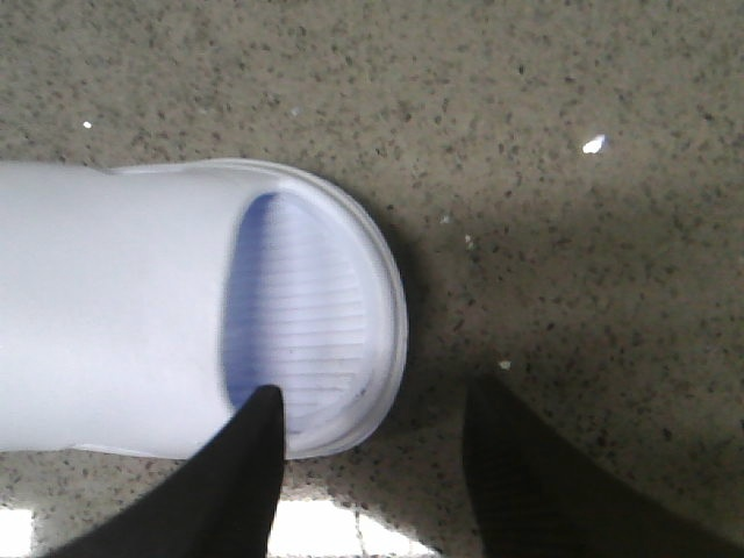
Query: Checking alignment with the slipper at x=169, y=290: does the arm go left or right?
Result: Left.
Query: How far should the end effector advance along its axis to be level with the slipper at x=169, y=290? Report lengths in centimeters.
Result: About 4.7 cm.
